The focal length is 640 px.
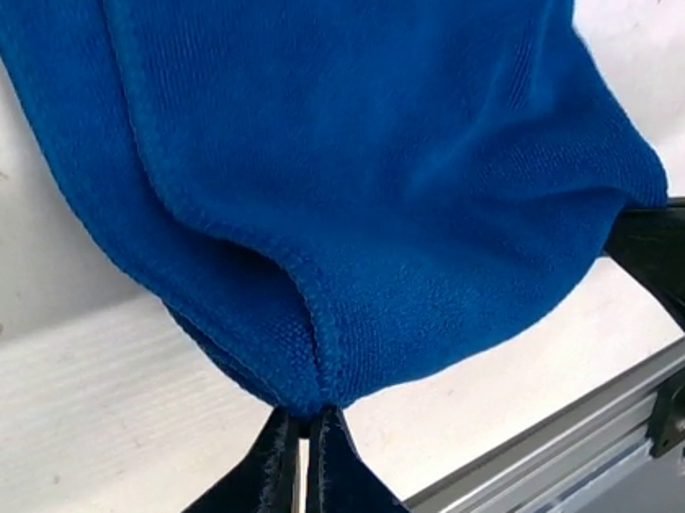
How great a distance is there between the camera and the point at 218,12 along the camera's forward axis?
0.499 feet

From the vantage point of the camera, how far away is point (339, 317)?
0.460 feet

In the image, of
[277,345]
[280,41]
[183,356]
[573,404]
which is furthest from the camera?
[573,404]

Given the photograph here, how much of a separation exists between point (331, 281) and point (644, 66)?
0.18 meters

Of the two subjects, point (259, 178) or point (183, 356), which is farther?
point (183, 356)

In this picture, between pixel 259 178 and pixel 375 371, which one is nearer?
pixel 375 371

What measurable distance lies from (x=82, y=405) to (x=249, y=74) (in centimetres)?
10.5

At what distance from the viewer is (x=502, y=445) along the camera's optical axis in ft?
1.08

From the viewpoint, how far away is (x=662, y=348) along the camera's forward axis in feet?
1.26

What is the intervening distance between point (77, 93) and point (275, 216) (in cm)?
5.2

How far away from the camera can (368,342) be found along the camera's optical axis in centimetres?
14.1

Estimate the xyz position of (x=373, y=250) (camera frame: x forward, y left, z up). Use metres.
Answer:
(0.163, -0.008, 0.001)

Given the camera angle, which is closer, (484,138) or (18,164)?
(18,164)

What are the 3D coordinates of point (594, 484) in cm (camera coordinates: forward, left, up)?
(40.7, -16.6, -15.0)

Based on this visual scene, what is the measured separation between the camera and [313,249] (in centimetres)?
15.4

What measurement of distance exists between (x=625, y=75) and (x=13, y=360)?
0.23 metres

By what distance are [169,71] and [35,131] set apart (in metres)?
0.03

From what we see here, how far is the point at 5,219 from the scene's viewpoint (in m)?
0.15

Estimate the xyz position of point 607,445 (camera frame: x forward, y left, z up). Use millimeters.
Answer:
(399, -171, -121)

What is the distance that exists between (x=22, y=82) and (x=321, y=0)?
0.242 feet

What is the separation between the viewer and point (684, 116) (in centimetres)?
28.6

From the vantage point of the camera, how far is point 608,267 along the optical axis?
307 mm

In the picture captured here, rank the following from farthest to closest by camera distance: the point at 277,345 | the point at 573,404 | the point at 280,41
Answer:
the point at 573,404 > the point at 280,41 > the point at 277,345
